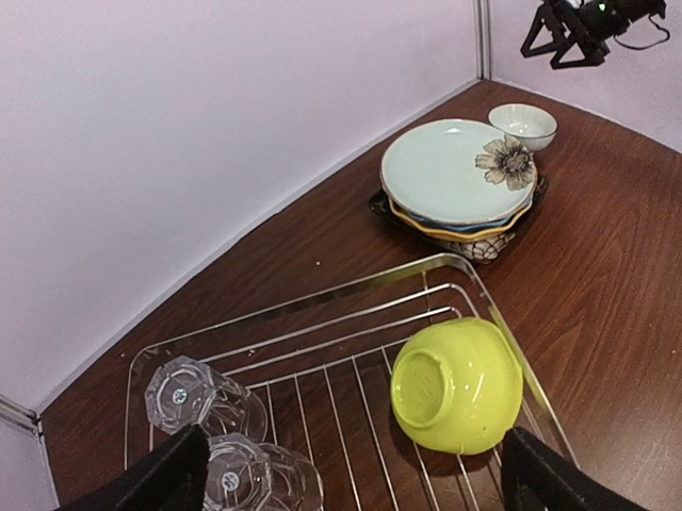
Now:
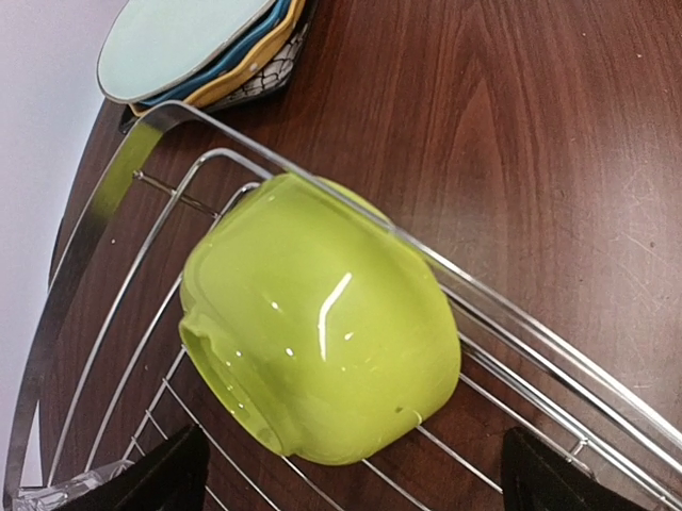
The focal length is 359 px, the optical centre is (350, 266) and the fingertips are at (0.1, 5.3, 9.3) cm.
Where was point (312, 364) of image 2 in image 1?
[471, 391]
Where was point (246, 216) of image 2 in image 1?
[471, 328]
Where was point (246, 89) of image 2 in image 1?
[461, 247]
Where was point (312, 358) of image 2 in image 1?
[472, 389]
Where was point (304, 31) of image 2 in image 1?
[511, 237]
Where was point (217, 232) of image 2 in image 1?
[456, 326]
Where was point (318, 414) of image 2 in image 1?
[460, 412]
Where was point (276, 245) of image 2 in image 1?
[480, 346]
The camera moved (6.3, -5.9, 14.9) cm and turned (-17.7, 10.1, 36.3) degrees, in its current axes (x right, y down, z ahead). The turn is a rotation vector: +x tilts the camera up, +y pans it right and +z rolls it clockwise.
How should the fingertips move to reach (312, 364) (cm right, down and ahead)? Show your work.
Same point in image 1: (471, 391)
Lens distortion: large, but it mostly cancels out here
Corrected for the turn = (471, 391) rotated by (17.7, -10.1, -36.3) degrees = (418, 210)
Parallax in y = 210 - 364 = -154 px
Pixels from centre = 210 - 266 = -56 px
Depth = (focal length · move down - pixels from centre · move ahead) / parallax = (359 · (-5.9) - (-56) · 14.9) / (-154) = (-2118.1 - (-834.4)) / (-154) = -1283.7 / (-154) = 8.3 cm
Right of the camera = (x - centre x) · depth / focal length = (312 - 350) · 8.3 / 359 = -0.9 cm
Down from the camera = (y - centre y) · depth / focal length = (364 - 266) · 8.3 / 359 = 2.3 cm
Offset = (right, down, depth) - fingertips = (-0.9, 2.3, 8.3) - (0.1, 5.3, 9.3) = (-1.0, -3.0, -1.0) cm
Would closing now pinch that exact spot? no
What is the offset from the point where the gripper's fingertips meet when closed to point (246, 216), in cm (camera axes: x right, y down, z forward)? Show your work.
Same point in image 1: (471, 328)
Lens distortion: too large to triangulate
Estimated depth ≈ 10.2 cm
Right of the camera ≈ -3.1 cm
Down from the camera ≈ -1.5 cm
Offset = (right, down, depth) - fingertips = (-3.1, -1.5, 10.2) - (0.1, 5.3, 9.3) = (-3.2, -6.8, 0.9) cm
Would closing now pinch that exact spot? no
